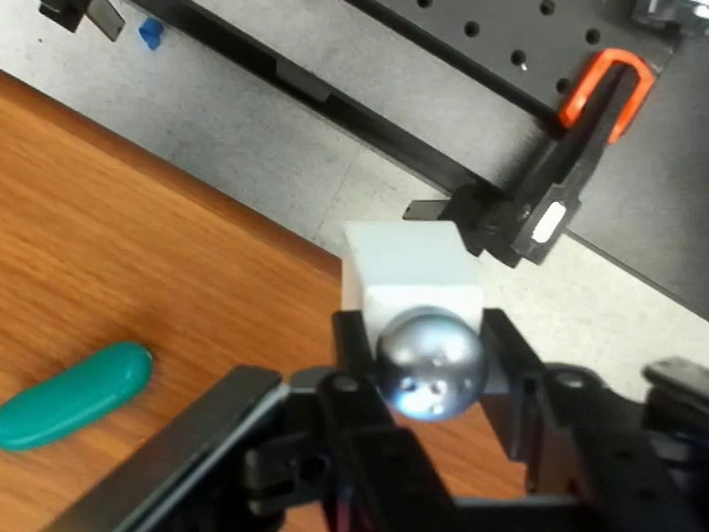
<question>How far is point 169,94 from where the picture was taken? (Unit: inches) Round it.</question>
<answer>Around 39 in.</answer>
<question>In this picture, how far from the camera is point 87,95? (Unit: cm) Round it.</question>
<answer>Estimated at 98 cm.</answer>
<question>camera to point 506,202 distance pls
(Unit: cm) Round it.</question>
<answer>Approximately 34 cm.</answer>
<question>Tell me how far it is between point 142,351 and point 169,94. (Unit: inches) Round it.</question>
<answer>Roughly 32 in.</answer>
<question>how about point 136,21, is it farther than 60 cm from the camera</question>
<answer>yes</answer>
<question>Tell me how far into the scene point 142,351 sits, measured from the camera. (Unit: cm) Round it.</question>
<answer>It's 26 cm away.</answer>
